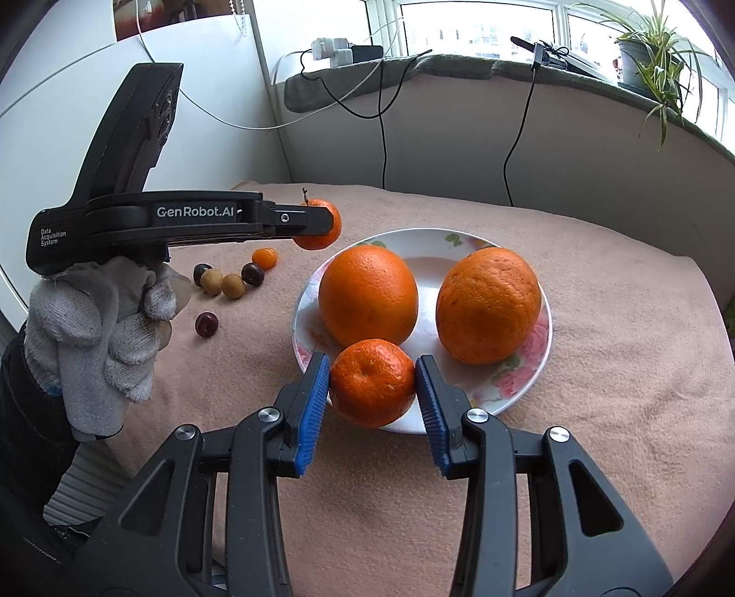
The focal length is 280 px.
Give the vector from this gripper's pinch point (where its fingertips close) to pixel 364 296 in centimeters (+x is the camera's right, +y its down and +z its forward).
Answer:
(-0.3, -3.3, 2.8)

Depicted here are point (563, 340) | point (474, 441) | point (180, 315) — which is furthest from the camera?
point (180, 315)

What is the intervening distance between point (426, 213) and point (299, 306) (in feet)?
0.669

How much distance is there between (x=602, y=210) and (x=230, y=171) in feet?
2.308

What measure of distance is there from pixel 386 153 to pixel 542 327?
1.420 ft

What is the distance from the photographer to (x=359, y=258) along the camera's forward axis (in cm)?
17.1

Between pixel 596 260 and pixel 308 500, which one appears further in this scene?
pixel 596 260

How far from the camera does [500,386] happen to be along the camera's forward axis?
0.460 ft

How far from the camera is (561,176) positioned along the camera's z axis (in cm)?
35.4

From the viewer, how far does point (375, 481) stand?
0.132 meters

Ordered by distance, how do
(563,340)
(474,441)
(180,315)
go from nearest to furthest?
(474,441) → (563,340) → (180,315)

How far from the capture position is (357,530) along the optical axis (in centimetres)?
11.2

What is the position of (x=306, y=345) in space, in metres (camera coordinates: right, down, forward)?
(-0.041, 0.036, 0.178)

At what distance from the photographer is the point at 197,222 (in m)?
0.095

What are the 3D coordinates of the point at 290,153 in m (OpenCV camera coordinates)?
(-0.185, -0.320, 0.592)

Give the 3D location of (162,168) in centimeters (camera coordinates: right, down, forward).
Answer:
(-35.1, -20.7, 35.2)

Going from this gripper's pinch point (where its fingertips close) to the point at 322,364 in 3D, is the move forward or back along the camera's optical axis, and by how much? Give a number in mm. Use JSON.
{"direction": "back", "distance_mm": 19}

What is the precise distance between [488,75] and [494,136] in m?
0.105

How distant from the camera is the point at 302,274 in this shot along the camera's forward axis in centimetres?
27.9

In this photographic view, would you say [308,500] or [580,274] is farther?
[580,274]

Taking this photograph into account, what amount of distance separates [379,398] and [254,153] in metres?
0.598

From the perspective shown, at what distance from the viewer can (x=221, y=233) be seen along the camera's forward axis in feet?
0.342

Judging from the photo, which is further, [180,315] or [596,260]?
[180,315]

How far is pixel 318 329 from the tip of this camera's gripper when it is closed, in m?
0.073

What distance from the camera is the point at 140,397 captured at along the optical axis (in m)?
0.115

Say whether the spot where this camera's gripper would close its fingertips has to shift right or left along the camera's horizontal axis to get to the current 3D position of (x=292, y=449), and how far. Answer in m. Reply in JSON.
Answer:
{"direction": "left", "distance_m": 0.022}

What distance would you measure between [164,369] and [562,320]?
351 millimetres
